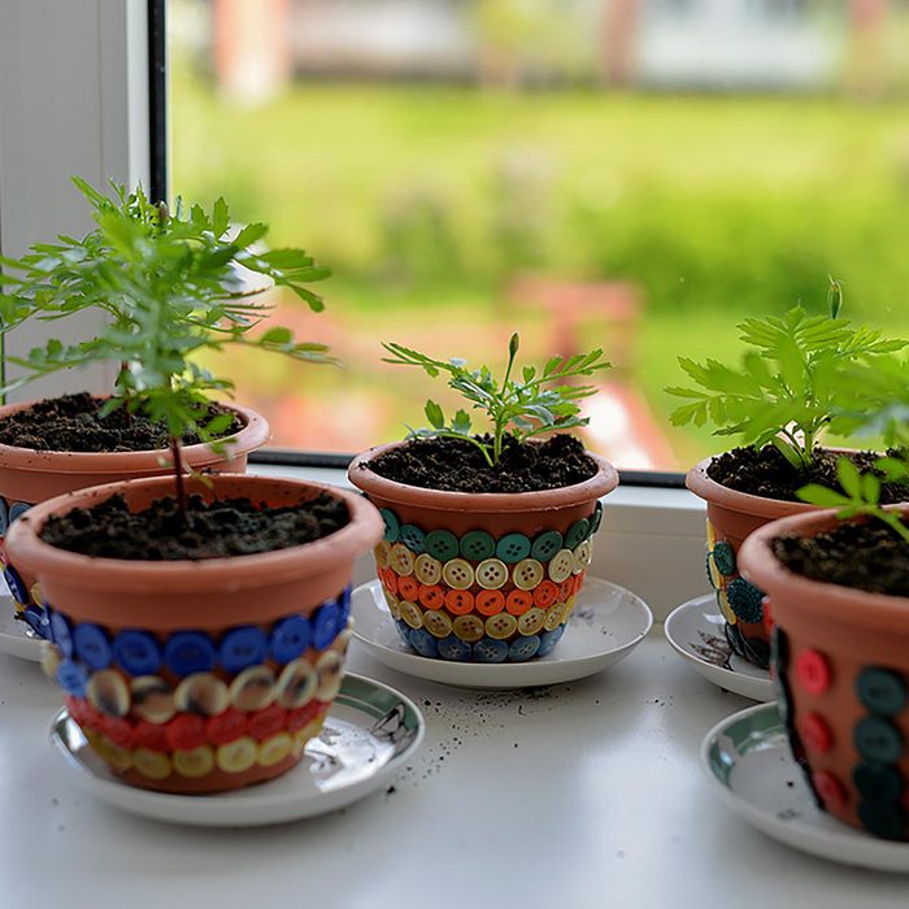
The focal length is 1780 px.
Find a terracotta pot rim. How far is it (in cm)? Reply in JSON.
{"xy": [479, 498], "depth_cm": 82.5}
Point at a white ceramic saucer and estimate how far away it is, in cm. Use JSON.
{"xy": [295, 795], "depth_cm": 71.5}
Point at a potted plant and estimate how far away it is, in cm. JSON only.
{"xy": [772, 439], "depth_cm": 85.4}
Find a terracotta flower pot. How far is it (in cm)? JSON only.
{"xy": [483, 561], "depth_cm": 83.8}
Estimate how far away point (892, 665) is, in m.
0.670
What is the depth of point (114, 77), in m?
0.996
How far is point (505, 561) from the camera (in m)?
0.840
